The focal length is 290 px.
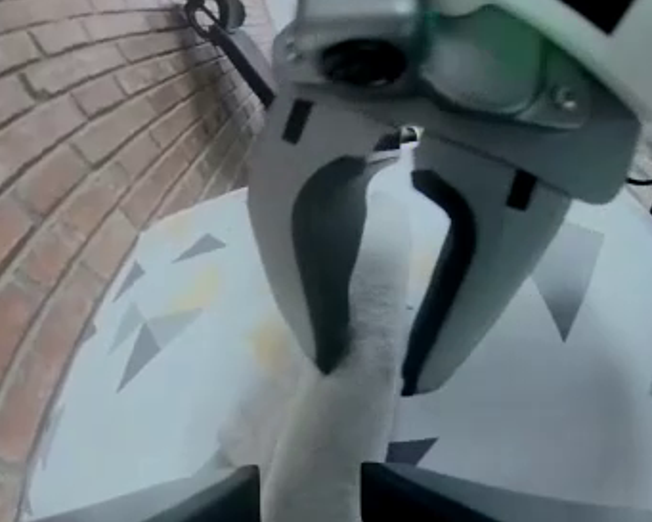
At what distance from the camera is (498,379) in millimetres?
136

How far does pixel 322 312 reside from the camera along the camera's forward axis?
0.116 metres

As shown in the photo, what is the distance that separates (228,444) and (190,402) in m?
0.049

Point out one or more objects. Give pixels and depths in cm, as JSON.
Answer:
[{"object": "towel", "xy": [329, 429], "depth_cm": 10.3}]

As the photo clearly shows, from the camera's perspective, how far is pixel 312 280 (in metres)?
0.110

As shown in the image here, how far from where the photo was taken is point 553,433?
107mm

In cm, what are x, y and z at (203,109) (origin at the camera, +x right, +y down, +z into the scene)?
(-30.4, -40.0, 69.3)

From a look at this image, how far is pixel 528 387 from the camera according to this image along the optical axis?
0.419 ft

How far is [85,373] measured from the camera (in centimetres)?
22.7

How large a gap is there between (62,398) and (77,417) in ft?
0.161

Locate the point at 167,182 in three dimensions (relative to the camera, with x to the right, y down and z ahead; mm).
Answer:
(-291, -157, 503)

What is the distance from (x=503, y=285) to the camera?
0.273 feet

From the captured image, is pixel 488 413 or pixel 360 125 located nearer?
pixel 360 125

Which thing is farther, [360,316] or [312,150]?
[360,316]

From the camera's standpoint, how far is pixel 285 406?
0.514 feet

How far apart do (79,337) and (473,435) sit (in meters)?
0.393

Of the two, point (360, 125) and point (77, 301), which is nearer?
point (360, 125)

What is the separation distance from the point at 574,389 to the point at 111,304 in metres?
0.440
